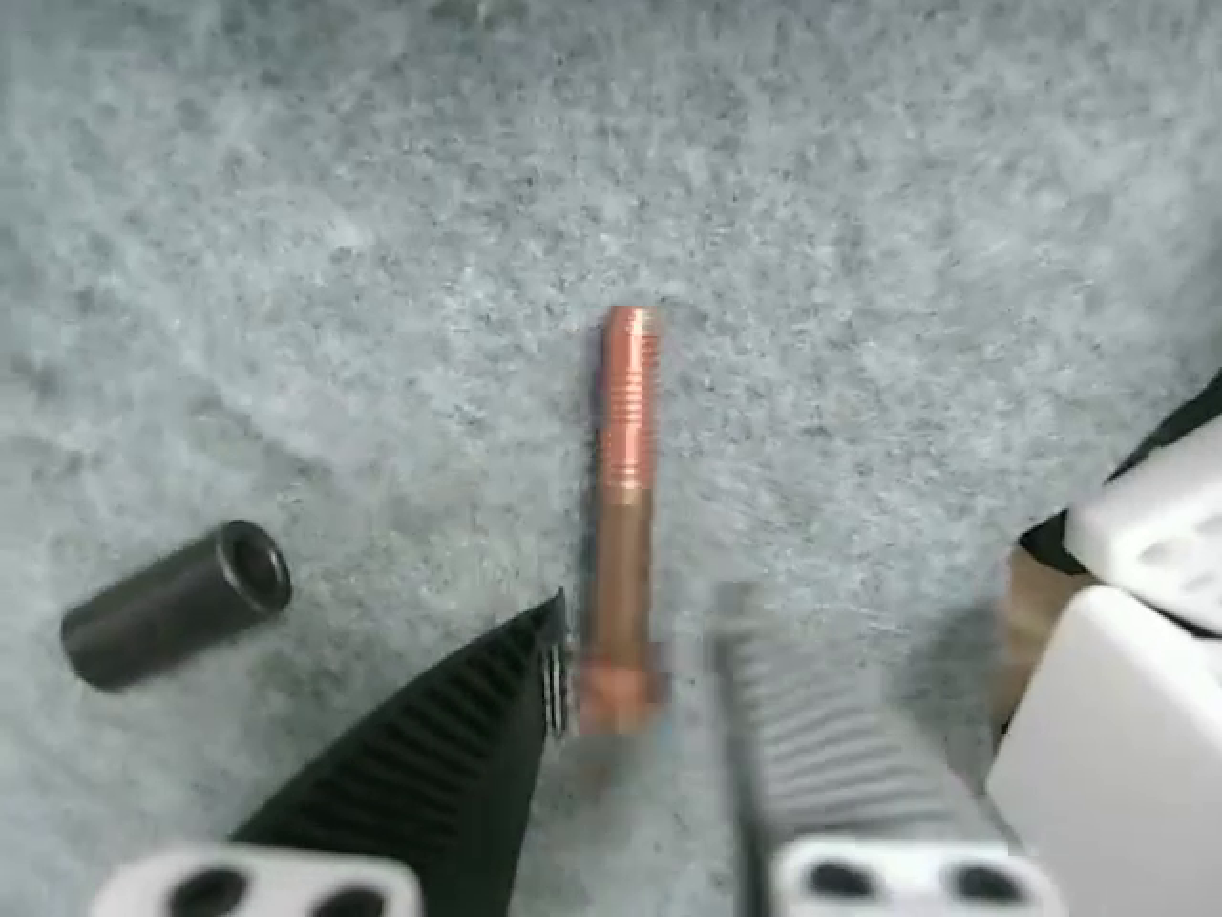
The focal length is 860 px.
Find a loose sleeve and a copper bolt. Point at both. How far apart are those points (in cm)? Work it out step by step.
Loose sleeve: at (178, 602), depth ≈ 15.1 cm
Copper bolt: at (625, 480), depth ≈ 14.6 cm
Difference in the image plane ≈ 8.1 cm
Depth difference = 15.1 − 14.6 = 0.5 cm
Distance = √(difference in the image plane² + depth difference²) = √(8.1² + 0.5²) = 8.1 cm
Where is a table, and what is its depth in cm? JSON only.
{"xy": [917, 287], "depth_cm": 14.0}
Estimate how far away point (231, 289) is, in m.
0.14
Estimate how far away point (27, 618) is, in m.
0.17
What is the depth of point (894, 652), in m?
0.17
